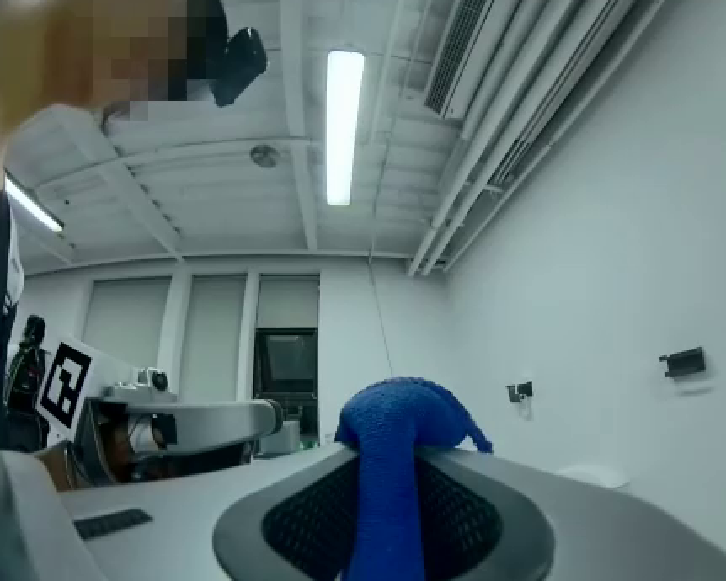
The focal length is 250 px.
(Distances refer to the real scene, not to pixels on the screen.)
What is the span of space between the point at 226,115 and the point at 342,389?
255.3cm

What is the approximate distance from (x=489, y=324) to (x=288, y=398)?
220.5cm

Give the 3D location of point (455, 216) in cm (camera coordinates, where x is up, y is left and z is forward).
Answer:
(65.7, -78.9, 209.9)

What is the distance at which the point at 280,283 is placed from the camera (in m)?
3.06

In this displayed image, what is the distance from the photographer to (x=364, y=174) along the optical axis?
84.70 inches

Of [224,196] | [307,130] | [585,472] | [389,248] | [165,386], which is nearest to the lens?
[165,386]

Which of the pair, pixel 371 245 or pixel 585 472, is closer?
pixel 585 472

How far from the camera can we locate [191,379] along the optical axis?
2552 mm

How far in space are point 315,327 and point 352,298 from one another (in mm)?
534

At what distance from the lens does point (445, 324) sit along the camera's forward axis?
9.401ft

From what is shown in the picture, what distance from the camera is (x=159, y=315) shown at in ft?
9.00

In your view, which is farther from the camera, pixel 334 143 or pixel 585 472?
pixel 334 143

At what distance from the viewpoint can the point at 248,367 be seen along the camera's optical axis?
101.06 inches

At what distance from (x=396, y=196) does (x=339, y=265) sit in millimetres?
1081

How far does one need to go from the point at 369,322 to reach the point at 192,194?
2.23m

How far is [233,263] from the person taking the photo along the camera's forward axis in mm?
2997

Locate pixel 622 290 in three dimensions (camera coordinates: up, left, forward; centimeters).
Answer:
(3.6, -124.5, 87.8)

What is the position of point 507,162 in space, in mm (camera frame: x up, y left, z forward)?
(966, -1027, 1611)

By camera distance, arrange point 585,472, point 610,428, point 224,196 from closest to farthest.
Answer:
point 585,472
point 610,428
point 224,196

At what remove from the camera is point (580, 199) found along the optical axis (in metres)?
1.15

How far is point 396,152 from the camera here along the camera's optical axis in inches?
76.53

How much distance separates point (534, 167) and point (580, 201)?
20.86 inches

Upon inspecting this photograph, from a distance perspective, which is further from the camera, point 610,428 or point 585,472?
point 610,428
